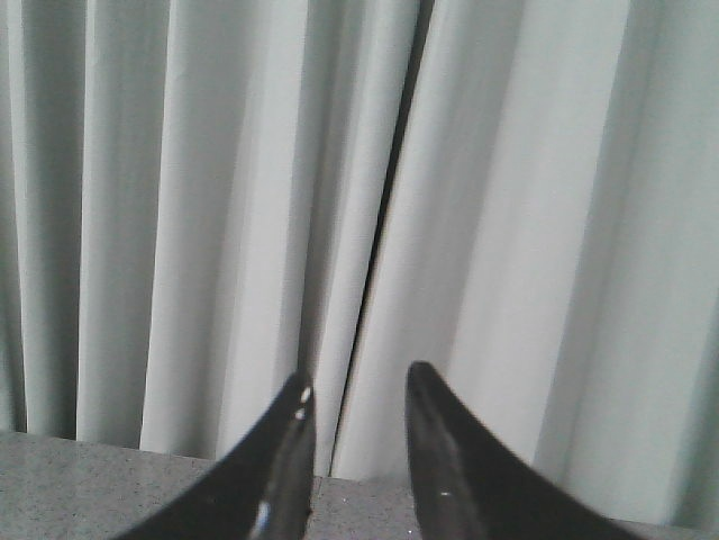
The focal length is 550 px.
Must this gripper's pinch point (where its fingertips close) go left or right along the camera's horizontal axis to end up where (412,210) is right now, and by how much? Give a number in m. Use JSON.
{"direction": "right", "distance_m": 0.060}

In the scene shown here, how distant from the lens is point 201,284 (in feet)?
2.194

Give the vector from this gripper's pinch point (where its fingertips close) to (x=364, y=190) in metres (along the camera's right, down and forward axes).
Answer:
(0.006, -0.106, 0.497)

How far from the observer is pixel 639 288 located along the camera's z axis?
0.655 meters

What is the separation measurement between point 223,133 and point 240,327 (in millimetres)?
229

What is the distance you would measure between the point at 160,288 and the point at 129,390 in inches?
6.69

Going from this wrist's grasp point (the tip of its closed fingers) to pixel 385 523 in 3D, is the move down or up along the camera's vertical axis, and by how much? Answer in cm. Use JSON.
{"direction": "down", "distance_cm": 25.7}

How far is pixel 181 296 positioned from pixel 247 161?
178 mm

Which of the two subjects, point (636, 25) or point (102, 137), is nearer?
point (636, 25)

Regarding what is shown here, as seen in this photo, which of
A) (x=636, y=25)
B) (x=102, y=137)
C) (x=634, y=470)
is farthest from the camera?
(x=634, y=470)

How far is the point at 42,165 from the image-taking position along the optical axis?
64.2cm

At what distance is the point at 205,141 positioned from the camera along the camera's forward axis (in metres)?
0.626

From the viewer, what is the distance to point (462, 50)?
23.26 inches

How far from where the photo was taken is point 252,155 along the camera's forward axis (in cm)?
63.1

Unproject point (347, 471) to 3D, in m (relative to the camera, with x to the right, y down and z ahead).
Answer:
(-0.010, 0.262, 0.680)

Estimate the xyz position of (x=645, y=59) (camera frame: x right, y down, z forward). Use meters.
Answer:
(0.309, -0.211, 0.596)

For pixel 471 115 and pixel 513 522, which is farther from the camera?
pixel 471 115

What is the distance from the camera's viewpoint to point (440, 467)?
9.3 centimetres

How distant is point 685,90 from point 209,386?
2.143ft

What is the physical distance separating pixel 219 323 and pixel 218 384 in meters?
0.079

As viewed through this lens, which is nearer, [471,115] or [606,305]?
[471,115]

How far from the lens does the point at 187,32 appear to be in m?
0.582

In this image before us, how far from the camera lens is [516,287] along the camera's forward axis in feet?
2.125

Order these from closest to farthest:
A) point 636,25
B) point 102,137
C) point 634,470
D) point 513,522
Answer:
point 513,522
point 636,25
point 102,137
point 634,470

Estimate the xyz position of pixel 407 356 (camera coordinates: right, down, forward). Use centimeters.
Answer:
(6.1, 11.9, 66.5)

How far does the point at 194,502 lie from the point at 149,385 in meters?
0.663

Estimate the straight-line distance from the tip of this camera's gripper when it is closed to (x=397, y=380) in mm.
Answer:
565
